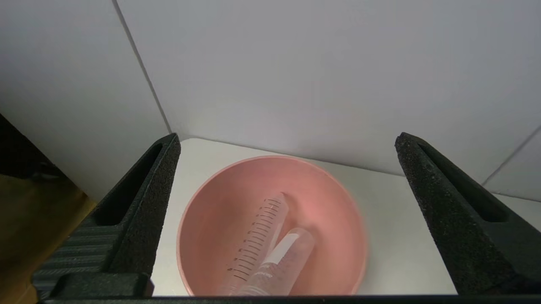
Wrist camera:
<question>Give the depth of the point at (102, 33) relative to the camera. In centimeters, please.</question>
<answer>28.5</answer>
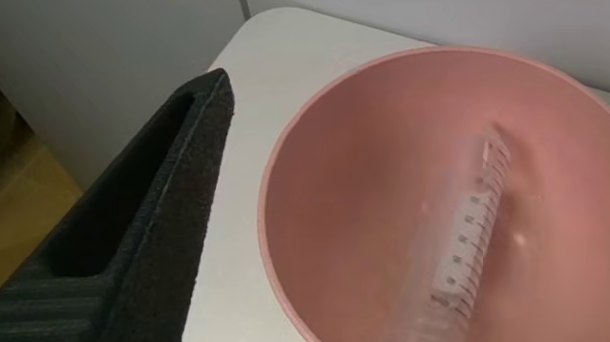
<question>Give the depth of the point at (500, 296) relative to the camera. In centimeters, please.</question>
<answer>26.9</answer>
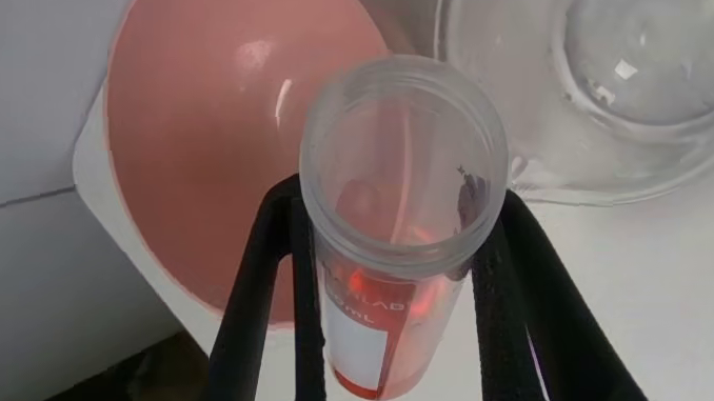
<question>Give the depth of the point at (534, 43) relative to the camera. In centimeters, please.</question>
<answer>18.2</answer>
